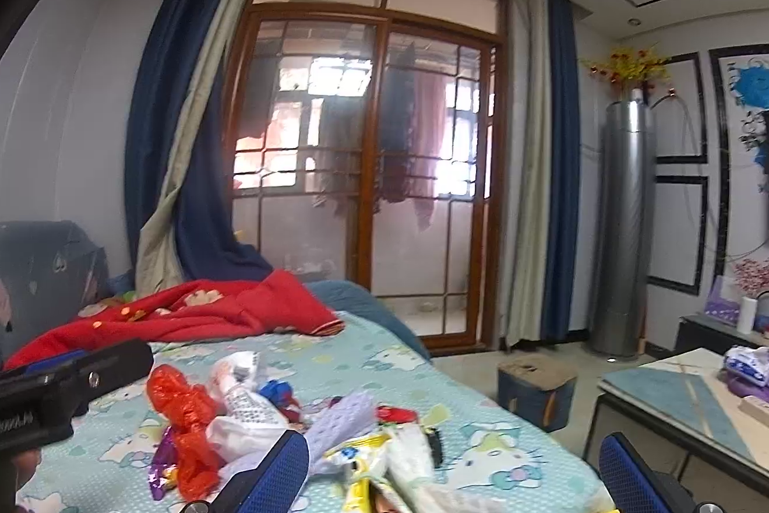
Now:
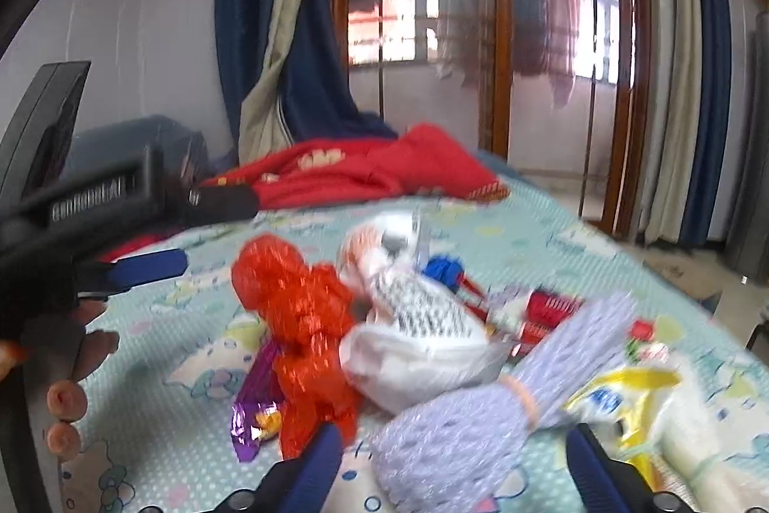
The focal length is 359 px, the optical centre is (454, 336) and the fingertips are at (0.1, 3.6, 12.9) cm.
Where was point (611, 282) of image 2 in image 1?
[404, 387]
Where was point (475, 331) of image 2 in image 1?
[280, 421]
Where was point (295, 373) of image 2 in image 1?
[183, 440]
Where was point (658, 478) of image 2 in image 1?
[373, 490]
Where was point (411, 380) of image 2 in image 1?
[242, 447]
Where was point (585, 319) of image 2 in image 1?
[335, 409]
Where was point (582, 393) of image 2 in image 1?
[335, 450]
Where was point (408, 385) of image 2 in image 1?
[241, 450]
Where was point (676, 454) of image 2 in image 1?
[396, 479]
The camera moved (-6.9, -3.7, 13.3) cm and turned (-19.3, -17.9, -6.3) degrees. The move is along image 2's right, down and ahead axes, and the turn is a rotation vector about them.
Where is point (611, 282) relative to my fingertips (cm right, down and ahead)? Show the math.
Match in image 1: (404, 387)
Lens distortion: too large to triangulate
Depth by eye ≈ 31.7 cm
Right of the camera ≈ 15.0 cm
Down from the camera ≈ -5.2 cm
Offset = (right, down, depth) - fingertips = (15.0, -5.2, 31.7) - (0.1, 3.6, 12.9) = (14.9, -8.8, 18.8) cm
Would closing now pinch that exact spot? no
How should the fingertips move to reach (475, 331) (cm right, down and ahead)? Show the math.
Match in image 1: (280, 421)
Lens distortion: too large to triangulate
Depth by eye ≈ 16.2 cm
Right of the camera = (x - centre x) · depth / focal length = (475 - 454) · 16.2 / 359 = 0.9 cm
Down from the camera = (y - centre y) · depth / focal length = (331 - 336) · 16.2 / 359 = -0.2 cm
Offset = (right, down, depth) - fingertips = (0.9, -0.2, 16.2) - (0.1, 3.6, 12.9) = (0.8, -3.8, 3.3) cm
Would closing now pinch that exact spot? no
